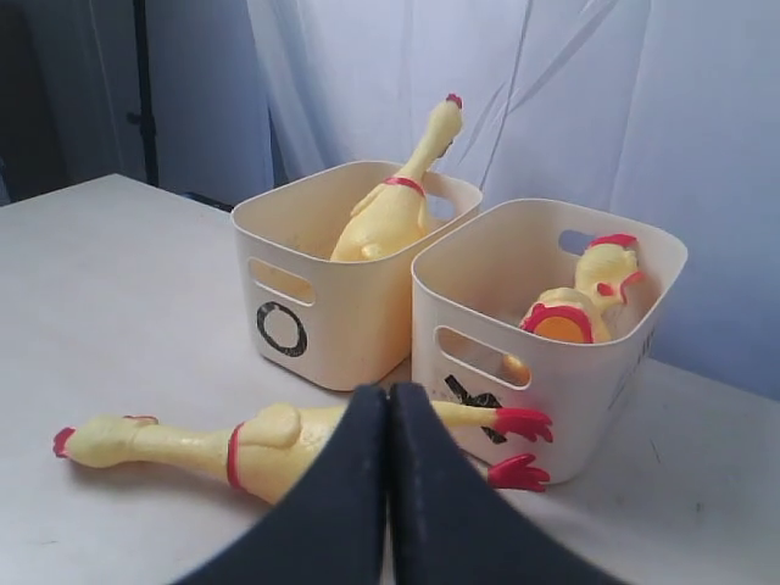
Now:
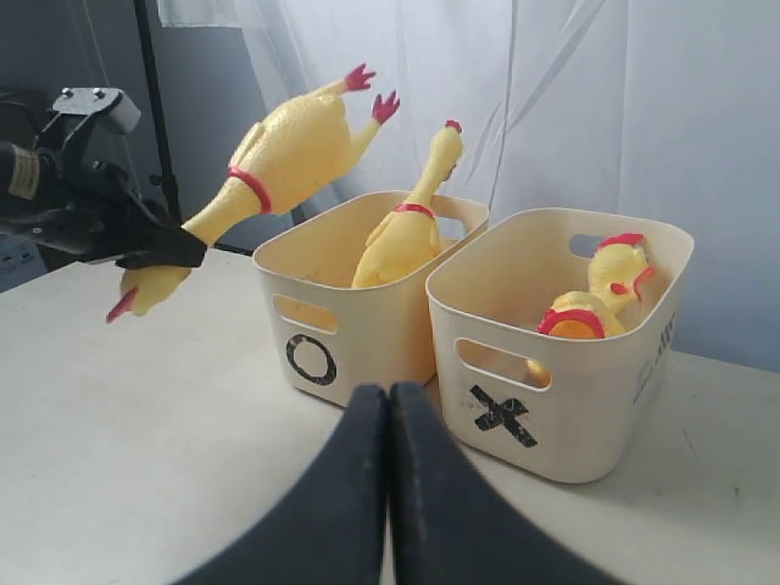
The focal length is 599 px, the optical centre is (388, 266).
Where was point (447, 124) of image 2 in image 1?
[449, 98]
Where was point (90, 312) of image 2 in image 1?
[52, 252]
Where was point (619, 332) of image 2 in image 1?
[607, 337]
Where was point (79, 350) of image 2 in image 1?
[36, 291]
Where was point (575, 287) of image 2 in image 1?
[562, 283]
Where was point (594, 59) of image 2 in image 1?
[608, 48]
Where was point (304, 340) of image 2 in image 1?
[276, 308]
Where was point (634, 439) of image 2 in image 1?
[602, 444]
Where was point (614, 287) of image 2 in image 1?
[601, 287]
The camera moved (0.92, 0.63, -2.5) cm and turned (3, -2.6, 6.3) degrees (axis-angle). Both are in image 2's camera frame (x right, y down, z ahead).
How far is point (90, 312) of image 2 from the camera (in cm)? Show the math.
In image 1: (52, 252)
Lens distortion: small
Corrected for the turn = (52, 252) rotated by (-3, 2.6, -6.3) degrees = (88, 318)
Parallax in y = 318 - 312 = 6 px, too small to triangulate
Estimated depth ≈ 82.2 cm
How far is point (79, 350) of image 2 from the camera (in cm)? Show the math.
In image 1: (36, 291)
Lens distortion: small
Corrected for the turn = (36, 291) rotated by (-3, 2.6, -6.3) degrees = (76, 358)
Parallax in y = 358 - 350 = 8 px, too small to triangulate
Estimated depth ≈ 73.2 cm
